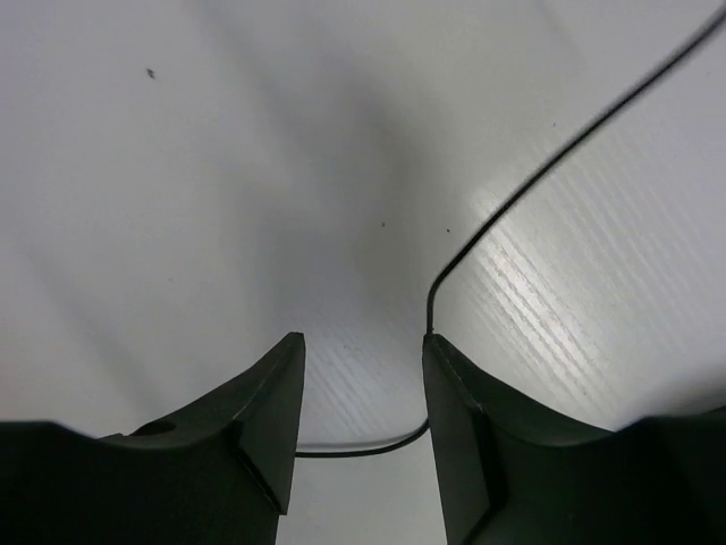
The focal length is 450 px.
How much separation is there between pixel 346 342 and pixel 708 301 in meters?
0.155

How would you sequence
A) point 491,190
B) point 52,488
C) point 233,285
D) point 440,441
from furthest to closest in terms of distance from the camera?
point 233,285, point 491,190, point 440,441, point 52,488

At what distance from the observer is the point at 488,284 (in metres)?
0.194

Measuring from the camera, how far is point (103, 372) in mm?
226

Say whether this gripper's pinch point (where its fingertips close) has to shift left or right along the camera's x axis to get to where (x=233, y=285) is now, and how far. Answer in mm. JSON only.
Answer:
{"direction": "left", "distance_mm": 62}

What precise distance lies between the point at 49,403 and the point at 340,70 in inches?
8.84

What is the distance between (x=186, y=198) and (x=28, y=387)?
0.138m

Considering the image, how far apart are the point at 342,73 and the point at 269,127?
0.128 feet

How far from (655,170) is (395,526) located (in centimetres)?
20.0

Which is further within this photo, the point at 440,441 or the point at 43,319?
the point at 43,319

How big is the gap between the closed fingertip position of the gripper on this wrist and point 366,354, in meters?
0.059

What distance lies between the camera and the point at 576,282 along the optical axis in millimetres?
189

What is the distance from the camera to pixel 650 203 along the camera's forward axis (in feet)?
0.593

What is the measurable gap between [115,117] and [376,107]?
120 millimetres

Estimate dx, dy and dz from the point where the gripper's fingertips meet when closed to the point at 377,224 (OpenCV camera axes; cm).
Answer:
(0.5, -4.5, 4.7)

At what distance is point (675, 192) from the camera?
179 millimetres

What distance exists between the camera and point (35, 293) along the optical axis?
0.223 m

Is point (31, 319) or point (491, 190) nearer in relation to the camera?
point (491, 190)

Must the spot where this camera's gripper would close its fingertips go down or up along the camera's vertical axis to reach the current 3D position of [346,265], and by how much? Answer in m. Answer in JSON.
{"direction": "up", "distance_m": 0.027}

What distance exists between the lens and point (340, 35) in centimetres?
18.4

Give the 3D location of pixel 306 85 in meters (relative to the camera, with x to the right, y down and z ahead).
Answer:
(-0.027, -0.082, 0.189)

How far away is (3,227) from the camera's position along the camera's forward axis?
0.219 meters

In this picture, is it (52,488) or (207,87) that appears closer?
(52,488)

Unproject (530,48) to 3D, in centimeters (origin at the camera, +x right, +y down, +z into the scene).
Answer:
(6.3, -9.2, 17.7)

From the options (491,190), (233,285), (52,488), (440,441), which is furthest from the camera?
(233,285)

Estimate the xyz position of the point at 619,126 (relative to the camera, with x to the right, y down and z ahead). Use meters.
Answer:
(0.100, -0.061, 0.177)

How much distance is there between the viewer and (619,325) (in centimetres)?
19.0
